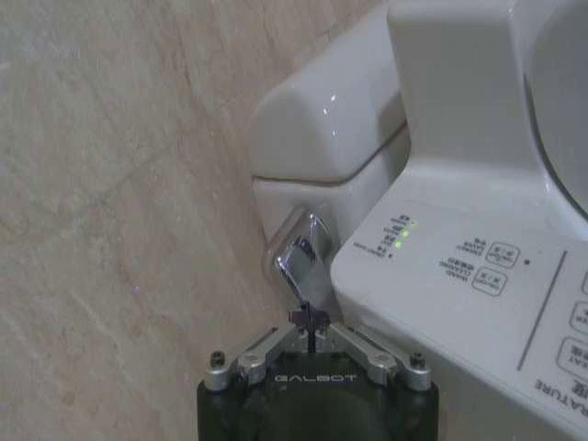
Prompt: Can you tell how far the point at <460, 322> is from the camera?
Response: about 0.153 m

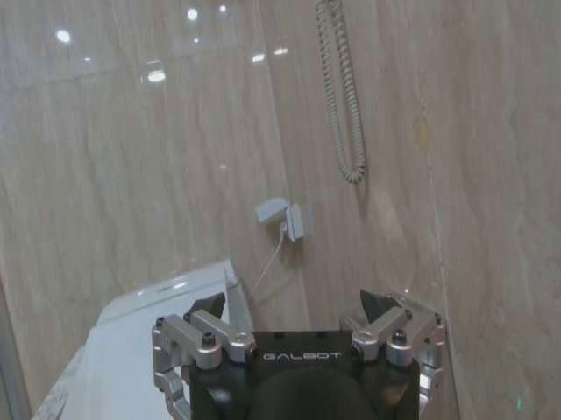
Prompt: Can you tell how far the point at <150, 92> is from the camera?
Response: about 0.933 m

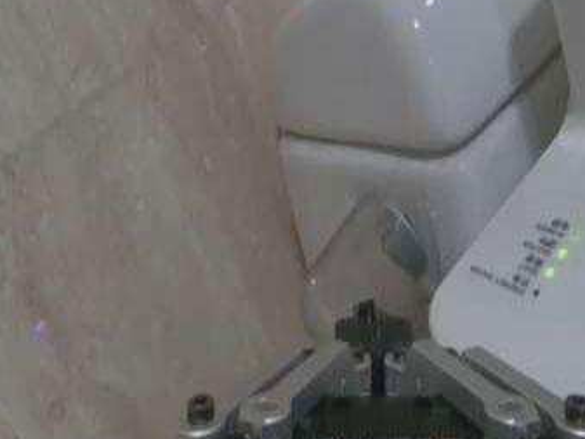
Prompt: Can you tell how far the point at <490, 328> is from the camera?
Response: about 0.203 m

